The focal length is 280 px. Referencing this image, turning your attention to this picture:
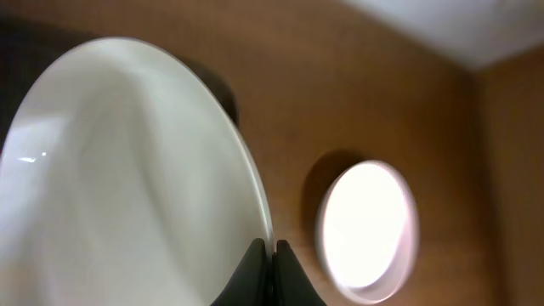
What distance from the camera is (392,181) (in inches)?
16.07

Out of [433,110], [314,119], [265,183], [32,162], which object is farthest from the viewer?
[433,110]

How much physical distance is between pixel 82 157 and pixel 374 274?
36.9 cm

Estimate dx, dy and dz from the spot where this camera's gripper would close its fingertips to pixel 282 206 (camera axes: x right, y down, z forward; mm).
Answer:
(16, 30, 233)

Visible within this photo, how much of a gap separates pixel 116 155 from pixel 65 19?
7.44 inches

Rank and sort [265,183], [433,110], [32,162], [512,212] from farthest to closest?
[512,212] → [433,110] → [265,183] → [32,162]

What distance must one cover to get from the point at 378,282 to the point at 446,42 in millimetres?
504

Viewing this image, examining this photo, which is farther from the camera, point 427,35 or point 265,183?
point 427,35

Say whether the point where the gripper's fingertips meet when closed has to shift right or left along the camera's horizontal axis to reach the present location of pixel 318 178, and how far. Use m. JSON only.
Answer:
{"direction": "right", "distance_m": 0.063}

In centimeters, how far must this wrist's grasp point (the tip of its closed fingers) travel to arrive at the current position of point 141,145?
9.7

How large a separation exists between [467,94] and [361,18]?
31.0cm

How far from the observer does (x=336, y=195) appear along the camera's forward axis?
354 millimetres

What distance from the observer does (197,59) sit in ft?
1.00

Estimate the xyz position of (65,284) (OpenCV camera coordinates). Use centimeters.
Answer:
(-12.0, 7.8, 16.0)

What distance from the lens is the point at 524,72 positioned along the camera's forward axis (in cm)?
60.5

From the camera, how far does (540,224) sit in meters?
0.55

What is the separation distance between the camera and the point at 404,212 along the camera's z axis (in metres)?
0.42

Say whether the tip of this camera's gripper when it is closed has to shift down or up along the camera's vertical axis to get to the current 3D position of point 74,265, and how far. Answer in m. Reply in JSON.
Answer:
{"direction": "down", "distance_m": 0.032}

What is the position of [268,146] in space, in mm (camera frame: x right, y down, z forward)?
(-2, -6, 331)

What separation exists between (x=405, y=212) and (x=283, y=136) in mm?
233

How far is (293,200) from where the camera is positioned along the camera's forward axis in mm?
336

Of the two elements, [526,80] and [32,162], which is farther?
[526,80]

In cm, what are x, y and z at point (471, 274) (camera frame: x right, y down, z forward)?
(35.5, 21.5, 48.0)

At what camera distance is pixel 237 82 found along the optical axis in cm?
32.6

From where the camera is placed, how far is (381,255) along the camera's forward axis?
38.3 centimetres

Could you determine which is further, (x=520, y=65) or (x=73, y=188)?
(x=520, y=65)

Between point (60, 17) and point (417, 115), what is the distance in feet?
1.68
